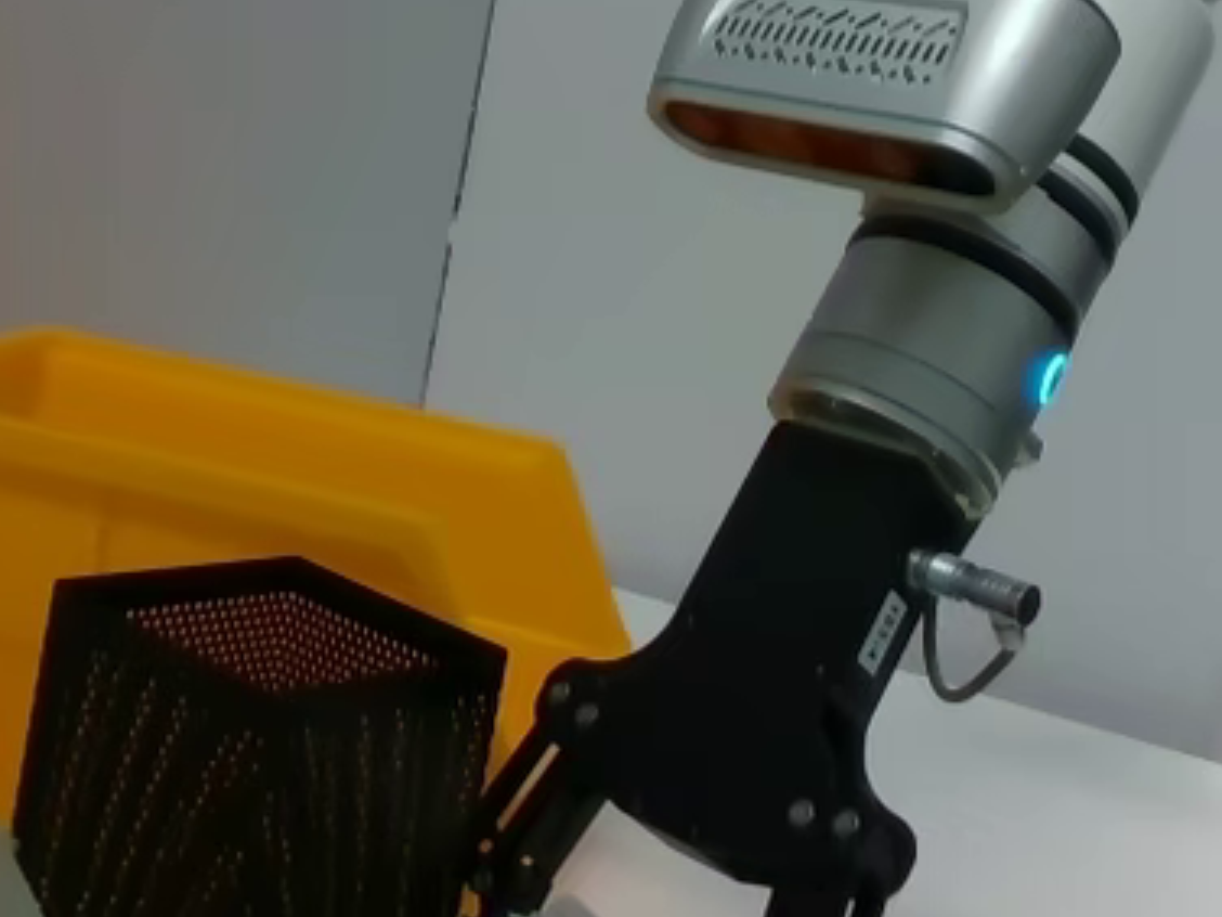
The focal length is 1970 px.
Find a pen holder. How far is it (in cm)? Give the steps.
Pixel: (245, 788)
Edges: (17, 801), (476, 801)
Apparent span = 476 - 17 = 459 px
Real span ≈ 9.6 cm
Distance from the camera = focal length × real span / apparent span = 1970 × 9.6 / 459 = 41.2 cm
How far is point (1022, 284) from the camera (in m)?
0.448
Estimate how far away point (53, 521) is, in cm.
52.0
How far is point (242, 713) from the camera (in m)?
0.384
